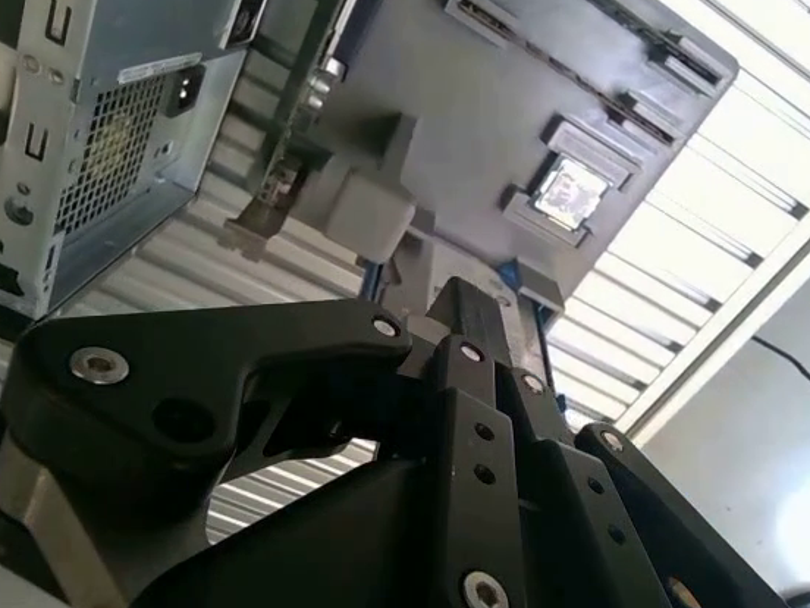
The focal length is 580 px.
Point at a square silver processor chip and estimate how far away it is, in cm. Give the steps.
Position in the image: (570, 194)
Opposite edges: (552, 220), (587, 167)
Apparent span = sqrt((587 - 552)^2 + (220 - 167)^2) = 64 px
Actual span ≈ 3.6 cm
Distance = focal length * actual span / apparent span = 580 * 3.6 / 64 = 32.6 cm
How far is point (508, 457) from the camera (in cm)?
8.8
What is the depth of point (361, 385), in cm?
10.5
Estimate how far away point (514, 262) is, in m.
0.371
